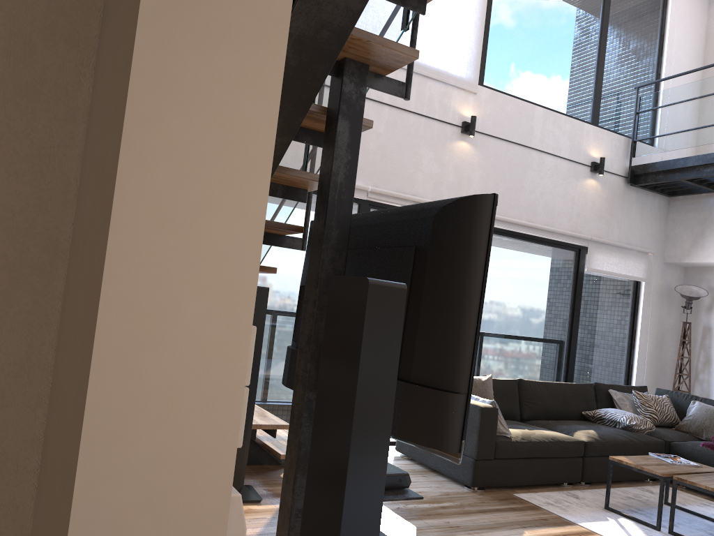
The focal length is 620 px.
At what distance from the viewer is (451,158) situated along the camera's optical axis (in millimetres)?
5545

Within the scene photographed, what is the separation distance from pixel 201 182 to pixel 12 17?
49 cm

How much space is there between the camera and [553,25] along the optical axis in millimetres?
6216

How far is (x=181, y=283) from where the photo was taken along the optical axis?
1.69 ft

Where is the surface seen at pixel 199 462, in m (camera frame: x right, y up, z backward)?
(-0.13, -0.16, -0.52)

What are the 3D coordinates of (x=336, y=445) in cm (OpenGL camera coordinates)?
(-3, -28, -104)

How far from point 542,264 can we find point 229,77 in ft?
19.8

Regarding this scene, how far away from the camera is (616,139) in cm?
659

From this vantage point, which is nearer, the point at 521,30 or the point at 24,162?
the point at 24,162

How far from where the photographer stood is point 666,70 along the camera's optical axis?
697cm

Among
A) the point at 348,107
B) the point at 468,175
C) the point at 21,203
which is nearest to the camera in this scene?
the point at 21,203

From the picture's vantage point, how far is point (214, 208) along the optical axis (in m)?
0.53

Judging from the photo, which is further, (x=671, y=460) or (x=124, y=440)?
(x=671, y=460)

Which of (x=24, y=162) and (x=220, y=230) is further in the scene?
(x=24, y=162)

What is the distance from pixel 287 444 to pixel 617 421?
404 cm

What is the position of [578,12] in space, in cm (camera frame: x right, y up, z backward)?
(229, 274, -638)

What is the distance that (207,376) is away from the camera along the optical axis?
0.53 m

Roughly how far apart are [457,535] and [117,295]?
3.22 m

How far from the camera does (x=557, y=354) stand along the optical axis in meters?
6.34

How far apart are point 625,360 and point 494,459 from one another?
3291mm

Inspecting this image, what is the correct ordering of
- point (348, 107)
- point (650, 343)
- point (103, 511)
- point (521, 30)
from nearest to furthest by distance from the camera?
point (103, 511) < point (348, 107) < point (521, 30) < point (650, 343)

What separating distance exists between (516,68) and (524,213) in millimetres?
1407

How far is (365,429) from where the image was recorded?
1.03 metres
